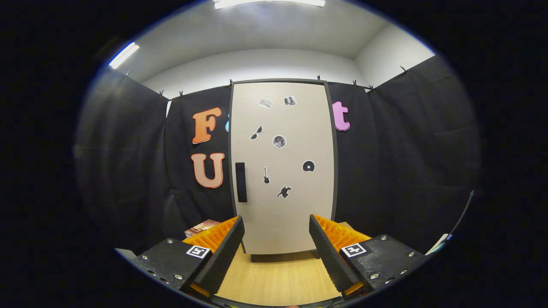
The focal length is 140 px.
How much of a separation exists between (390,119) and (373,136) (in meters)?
0.24

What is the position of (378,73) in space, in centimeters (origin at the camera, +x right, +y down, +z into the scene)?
(120.9, -117.8, 101.6)

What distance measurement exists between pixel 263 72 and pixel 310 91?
1.15m

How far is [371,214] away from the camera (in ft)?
2.90

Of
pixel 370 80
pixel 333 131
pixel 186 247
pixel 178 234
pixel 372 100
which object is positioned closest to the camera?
pixel 186 247

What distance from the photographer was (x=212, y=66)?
1207mm

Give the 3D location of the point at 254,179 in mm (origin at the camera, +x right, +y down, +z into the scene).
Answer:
(-72, 71, 435)

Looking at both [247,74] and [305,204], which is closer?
[305,204]

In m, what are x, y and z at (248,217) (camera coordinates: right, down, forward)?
(-0.101, 0.234, 0.446)

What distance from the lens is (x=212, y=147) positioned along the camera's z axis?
935 mm

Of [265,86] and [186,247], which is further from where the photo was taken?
[265,86]

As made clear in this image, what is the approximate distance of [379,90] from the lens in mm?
844

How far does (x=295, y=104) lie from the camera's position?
43.0 centimetres

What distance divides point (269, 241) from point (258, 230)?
74 mm

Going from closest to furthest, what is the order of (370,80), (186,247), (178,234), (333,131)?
(186,247) < (333,131) < (178,234) < (370,80)

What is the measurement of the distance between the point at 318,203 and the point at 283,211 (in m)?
0.12

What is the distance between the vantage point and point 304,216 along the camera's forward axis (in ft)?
1.45

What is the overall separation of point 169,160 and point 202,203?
0.48m

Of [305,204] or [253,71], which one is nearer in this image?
[305,204]

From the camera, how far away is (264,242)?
0.46 meters

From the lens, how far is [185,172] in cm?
94.1

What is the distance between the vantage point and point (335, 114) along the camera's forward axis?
946 mm

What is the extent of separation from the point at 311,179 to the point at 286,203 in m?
0.12
